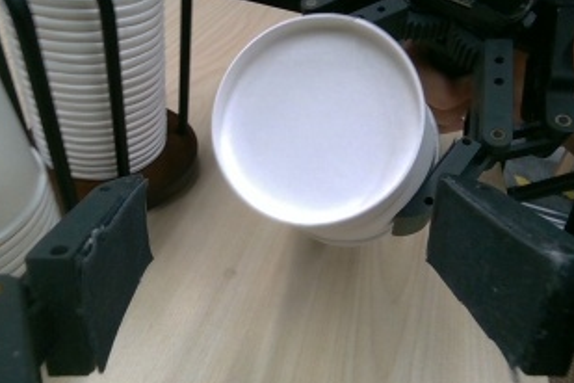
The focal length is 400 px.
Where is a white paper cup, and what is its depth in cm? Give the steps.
Pixel: (326, 134)
Edges: (228, 74), (425, 173)
Apparent size = sqrt((425 - 228)^2 + (173 - 74)^2) = 220 px
Actual size: about 5.7 cm
Distance from the camera = focal length * actual size / apparent size = 400 * 5.7 / 220 = 10.4 cm
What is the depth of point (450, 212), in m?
0.087
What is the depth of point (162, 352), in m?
0.170
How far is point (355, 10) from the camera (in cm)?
18.7
